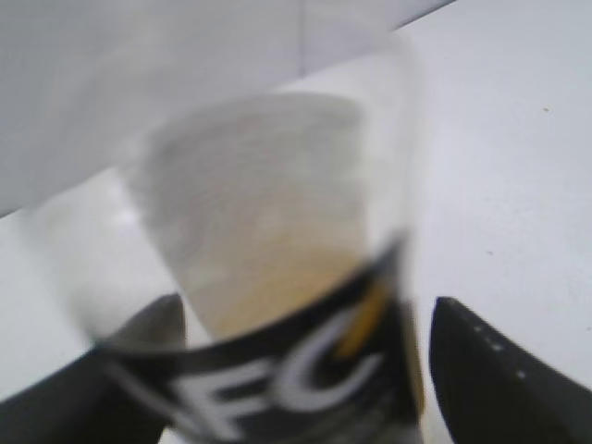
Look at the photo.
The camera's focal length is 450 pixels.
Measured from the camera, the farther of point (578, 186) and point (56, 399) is point (578, 186).
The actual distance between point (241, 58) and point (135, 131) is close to 0.096m.
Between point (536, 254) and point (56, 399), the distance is 0.225m.
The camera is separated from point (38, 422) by 0.065m.
